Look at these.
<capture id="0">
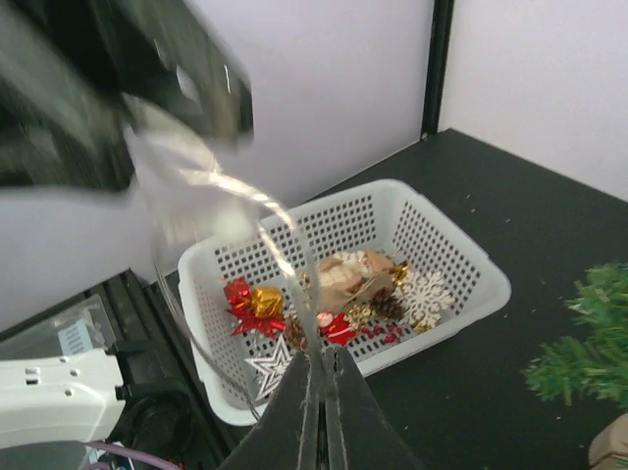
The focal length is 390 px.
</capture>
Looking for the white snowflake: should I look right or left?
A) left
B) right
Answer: B
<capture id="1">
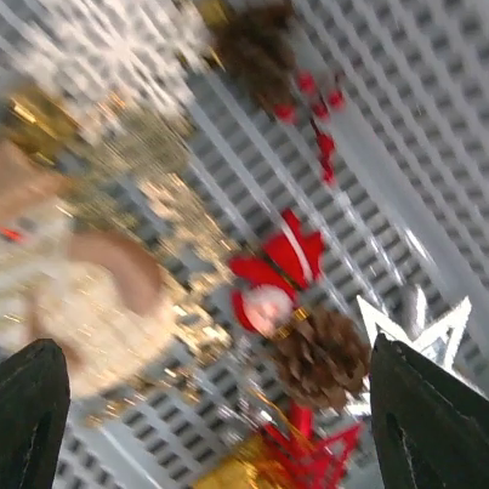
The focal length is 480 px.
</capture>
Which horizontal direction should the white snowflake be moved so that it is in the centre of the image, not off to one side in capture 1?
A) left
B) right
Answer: B
